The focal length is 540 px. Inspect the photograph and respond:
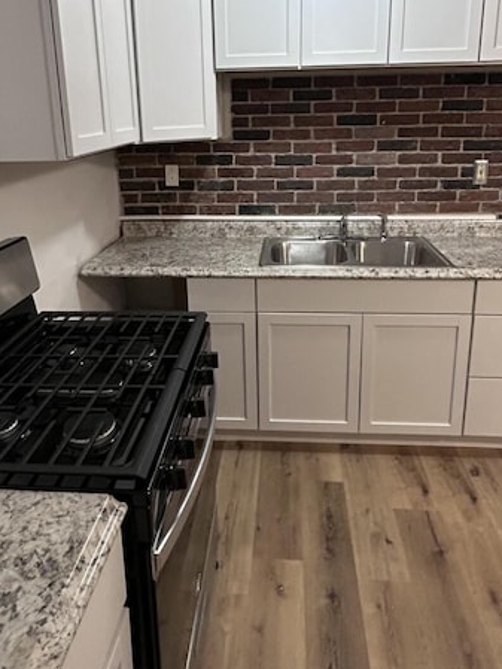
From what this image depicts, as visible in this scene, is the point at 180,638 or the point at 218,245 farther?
the point at 218,245

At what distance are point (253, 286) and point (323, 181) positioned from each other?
0.79 metres

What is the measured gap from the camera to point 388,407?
8.11ft

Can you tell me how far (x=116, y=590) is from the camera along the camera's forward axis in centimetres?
99

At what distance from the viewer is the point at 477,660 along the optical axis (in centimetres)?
172

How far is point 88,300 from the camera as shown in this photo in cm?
235

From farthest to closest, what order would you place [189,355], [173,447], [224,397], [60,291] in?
1. [224,397]
2. [60,291]
3. [189,355]
4. [173,447]

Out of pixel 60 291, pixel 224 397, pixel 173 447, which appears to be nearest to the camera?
pixel 173 447

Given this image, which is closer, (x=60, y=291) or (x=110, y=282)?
(x=60, y=291)

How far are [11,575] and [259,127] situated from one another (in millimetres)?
2281

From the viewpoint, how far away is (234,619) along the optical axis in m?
1.83

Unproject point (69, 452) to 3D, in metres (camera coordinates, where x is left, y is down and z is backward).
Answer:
(0.35, 0.21, -1.08)

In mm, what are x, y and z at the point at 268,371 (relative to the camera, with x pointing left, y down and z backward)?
(-77, 141, -2431)

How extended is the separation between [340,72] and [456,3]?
588 mm

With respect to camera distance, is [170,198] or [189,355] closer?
[189,355]

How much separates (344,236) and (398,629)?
1.59 metres

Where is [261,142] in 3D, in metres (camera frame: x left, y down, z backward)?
(-0.05, -0.99, -2.61)

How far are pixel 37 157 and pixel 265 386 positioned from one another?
143 cm

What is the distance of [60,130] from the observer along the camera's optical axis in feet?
4.53

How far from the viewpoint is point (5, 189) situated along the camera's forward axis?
5.24 feet

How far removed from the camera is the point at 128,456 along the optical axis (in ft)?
3.42

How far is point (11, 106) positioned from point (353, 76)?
1733mm

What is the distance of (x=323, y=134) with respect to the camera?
2581mm
